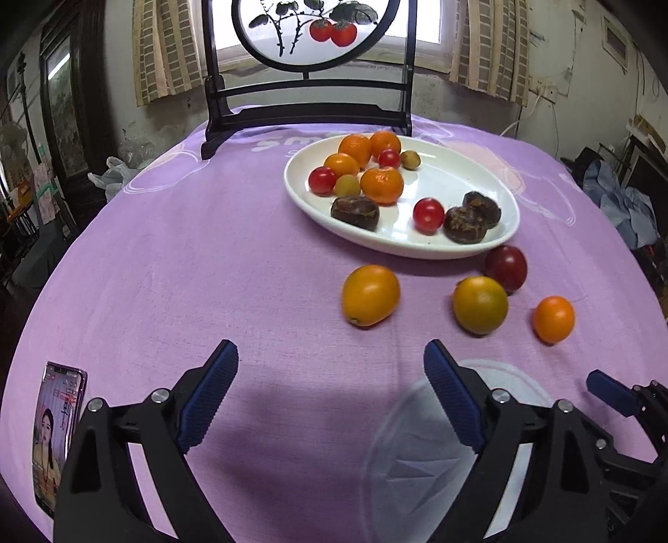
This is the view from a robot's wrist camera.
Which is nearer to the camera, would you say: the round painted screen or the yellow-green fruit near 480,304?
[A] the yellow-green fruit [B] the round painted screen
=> [A]
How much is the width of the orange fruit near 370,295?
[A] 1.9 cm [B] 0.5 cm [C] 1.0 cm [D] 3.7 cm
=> [D]
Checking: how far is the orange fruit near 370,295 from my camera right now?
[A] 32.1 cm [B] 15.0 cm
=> [B]
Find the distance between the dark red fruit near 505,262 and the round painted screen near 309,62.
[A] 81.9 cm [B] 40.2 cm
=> [B]
